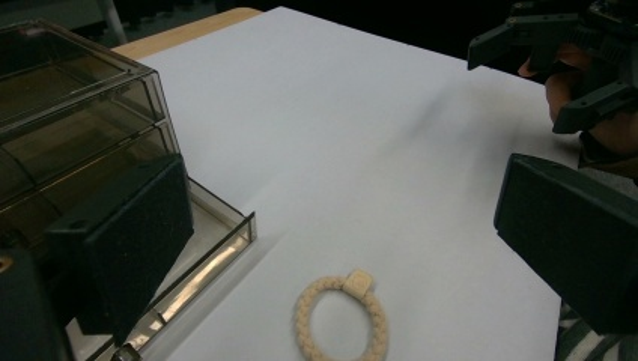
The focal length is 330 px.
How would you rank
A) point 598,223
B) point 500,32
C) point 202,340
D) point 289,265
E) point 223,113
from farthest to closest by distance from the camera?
point 223,113
point 500,32
point 289,265
point 202,340
point 598,223

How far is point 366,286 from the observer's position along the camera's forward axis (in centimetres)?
20.9

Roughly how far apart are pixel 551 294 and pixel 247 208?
0.735ft

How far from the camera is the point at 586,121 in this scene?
0.690 ft

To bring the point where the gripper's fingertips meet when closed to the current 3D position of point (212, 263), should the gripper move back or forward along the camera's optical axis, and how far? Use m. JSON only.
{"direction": "forward", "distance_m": 0.098}

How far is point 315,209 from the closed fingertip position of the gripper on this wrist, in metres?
0.153

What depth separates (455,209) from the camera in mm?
270

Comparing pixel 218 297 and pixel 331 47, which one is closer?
pixel 218 297

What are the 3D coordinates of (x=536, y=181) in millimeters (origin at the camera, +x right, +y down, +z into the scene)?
(51, 0, 77)

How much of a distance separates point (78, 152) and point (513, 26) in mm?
326

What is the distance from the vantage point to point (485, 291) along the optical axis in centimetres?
21.8

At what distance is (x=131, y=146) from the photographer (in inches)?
8.02

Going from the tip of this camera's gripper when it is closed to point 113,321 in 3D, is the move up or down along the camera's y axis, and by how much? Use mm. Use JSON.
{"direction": "down", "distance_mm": 25}

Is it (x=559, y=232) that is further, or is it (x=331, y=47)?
(x=331, y=47)

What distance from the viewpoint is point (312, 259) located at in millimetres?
230

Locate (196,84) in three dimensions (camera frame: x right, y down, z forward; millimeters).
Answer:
(-147, -115, 391)

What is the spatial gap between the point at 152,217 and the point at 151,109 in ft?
0.510

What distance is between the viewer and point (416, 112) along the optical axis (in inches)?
14.75

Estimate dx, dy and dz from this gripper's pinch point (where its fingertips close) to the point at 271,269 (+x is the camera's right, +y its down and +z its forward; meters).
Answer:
(-0.042, 0.059, 0.111)

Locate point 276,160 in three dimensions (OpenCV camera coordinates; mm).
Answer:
(-40, -19, 303)

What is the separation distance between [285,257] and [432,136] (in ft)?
0.685

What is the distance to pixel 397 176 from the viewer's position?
0.295 meters

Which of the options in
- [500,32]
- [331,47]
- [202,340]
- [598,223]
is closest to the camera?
[598,223]

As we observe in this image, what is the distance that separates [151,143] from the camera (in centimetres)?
21.5

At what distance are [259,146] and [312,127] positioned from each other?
62 millimetres

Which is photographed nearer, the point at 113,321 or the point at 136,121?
the point at 113,321

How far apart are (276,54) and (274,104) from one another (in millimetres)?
132
